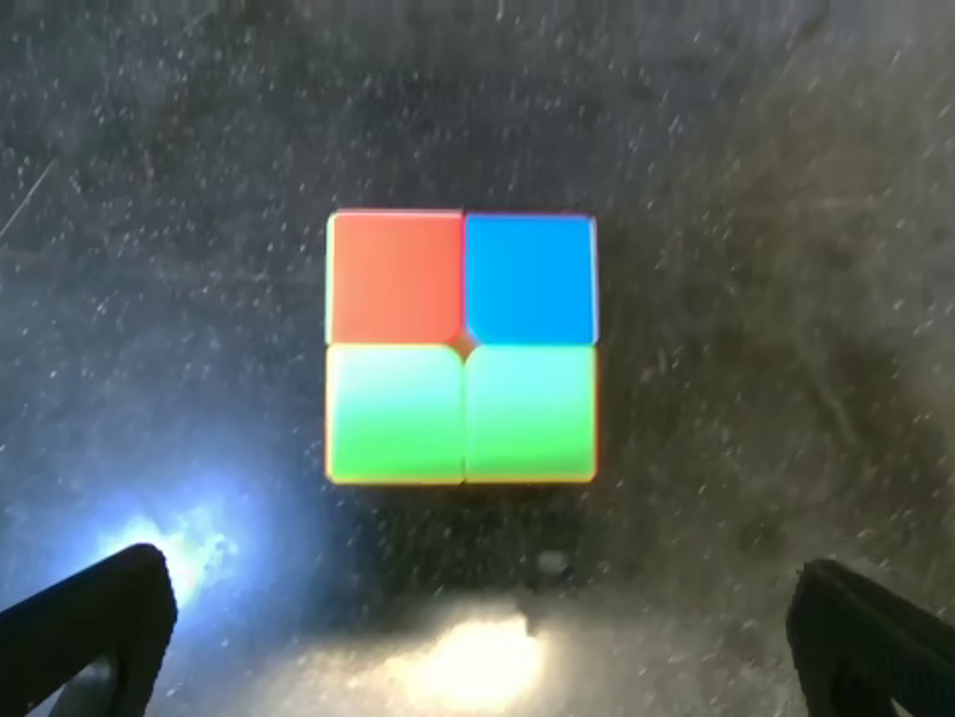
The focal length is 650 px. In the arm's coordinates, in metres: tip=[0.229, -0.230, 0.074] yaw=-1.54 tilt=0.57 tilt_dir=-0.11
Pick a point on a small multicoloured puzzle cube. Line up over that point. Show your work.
Small multicoloured puzzle cube: pixel (464, 345)
Spot straight below the gripper: (461, 501)
Gap right in the image: about -0.003 m
Gap up in the image: about 0.035 m
Image right, in the arm's axes = (cos(yaw), sin(yaw)) = (cos(-1.54), sin(-1.54)) = (0.031, -1.000)
Image up, in the arm's axes = (-sin(yaw), cos(yaw)) = (1.000, 0.031)
Move = gap right * image right + gap up * image up = -0.003 * (0.031, -1.000) + 0.035 * (1.000, 0.031) = (0.035, 0.004) m
New position = tip + move = (0.229, -0.230) + (0.035, 0.004) = (0.264, -0.226) m
Length of the move = sqrt(0.035^2 + 0.004^2) = 0.035 m
Lined up already (within 0.02 m)? 0.035 >= 0.02, so no
